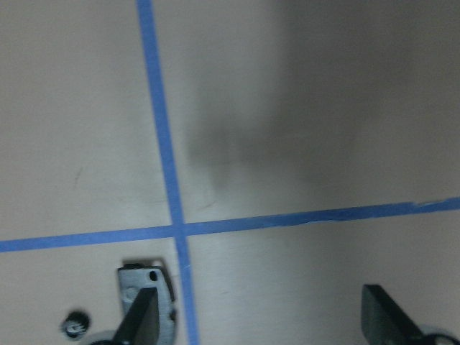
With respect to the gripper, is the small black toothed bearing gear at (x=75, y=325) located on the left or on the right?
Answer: Easy: left.
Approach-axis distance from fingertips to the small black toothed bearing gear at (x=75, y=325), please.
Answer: Approximately 0.106 m.
